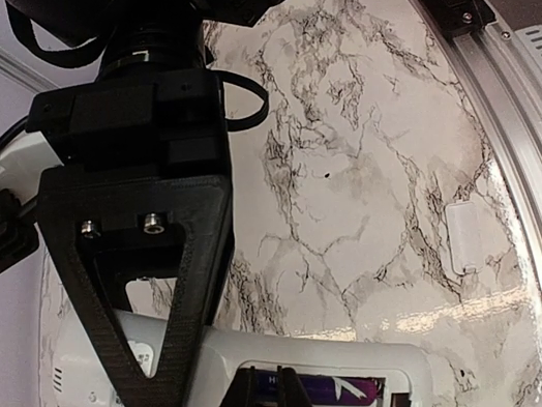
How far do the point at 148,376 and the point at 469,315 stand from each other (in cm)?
24.3

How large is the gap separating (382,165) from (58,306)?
1.747 feet

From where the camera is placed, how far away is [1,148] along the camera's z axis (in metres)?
0.113

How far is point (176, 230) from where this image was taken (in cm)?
10.5

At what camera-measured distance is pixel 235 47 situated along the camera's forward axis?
481 millimetres

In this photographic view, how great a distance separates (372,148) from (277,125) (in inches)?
4.60

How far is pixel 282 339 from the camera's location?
111 millimetres

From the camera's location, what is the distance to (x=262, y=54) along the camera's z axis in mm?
447

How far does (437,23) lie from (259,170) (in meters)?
0.263

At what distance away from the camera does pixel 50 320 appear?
1.615ft

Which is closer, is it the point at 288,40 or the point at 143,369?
the point at 143,369

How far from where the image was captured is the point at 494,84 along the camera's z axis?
28.1 cm

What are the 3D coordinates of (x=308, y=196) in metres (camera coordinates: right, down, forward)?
(0.037, -0.007, 0.343)

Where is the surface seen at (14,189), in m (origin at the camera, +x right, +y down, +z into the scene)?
(-0.110, -0.006, 0.123)

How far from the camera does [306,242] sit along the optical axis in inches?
12.86

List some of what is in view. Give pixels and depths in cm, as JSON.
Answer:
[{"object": "remote control", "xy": [319, 354], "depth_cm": 10.4}, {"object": "battery", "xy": [331, 391], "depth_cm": 9.7}, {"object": "marble worktop", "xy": [370, 183], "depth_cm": 31.5}]

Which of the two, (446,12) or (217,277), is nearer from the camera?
(217,277)

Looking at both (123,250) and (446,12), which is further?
(446,12)
